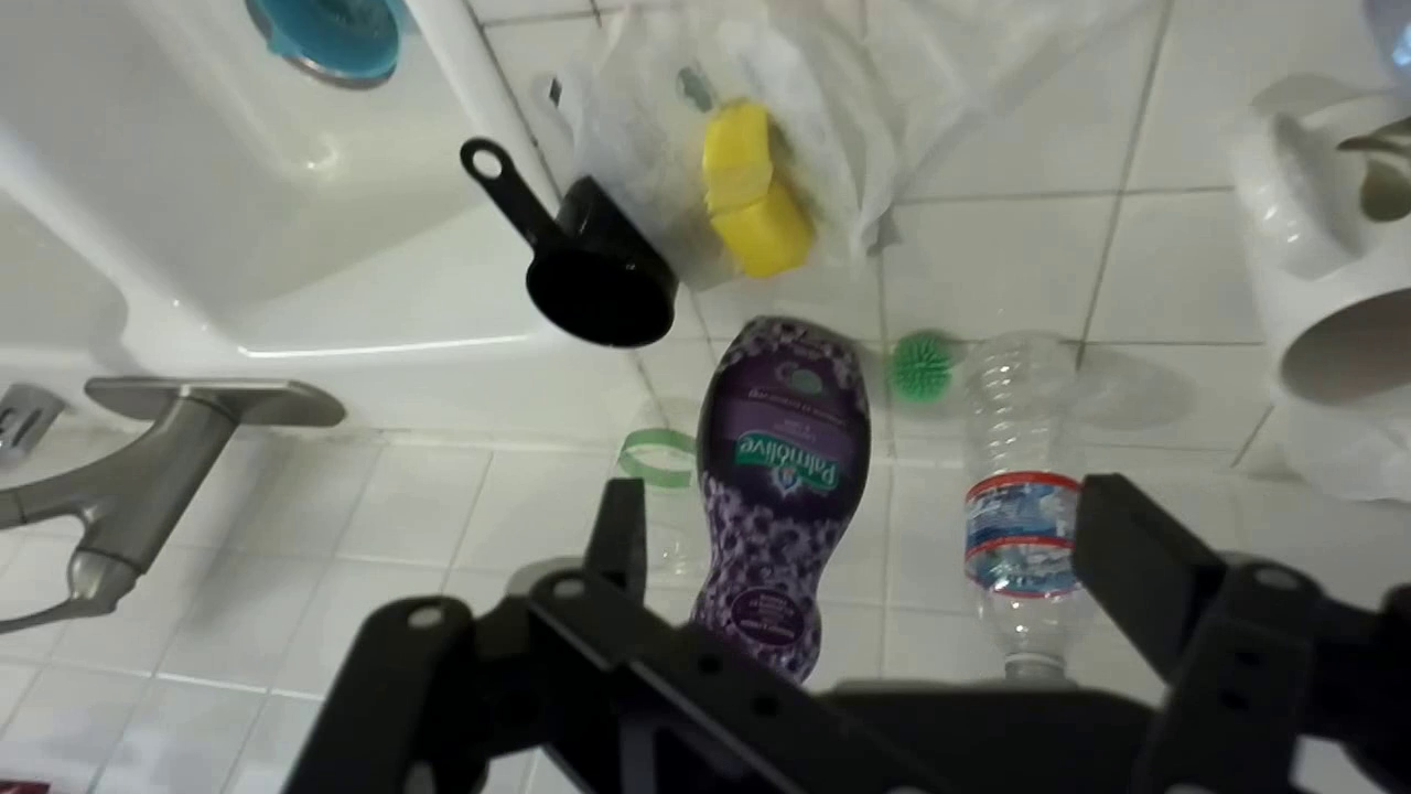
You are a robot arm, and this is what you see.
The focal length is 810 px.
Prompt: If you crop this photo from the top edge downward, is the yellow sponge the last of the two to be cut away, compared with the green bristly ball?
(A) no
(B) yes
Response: (A) no

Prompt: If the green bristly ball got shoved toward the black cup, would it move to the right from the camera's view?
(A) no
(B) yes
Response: (A) no

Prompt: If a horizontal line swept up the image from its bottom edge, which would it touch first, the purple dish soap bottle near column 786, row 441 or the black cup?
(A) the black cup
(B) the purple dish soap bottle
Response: (B) the purple dish soap bottle

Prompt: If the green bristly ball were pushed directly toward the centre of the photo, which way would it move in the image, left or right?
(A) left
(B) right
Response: (A) left

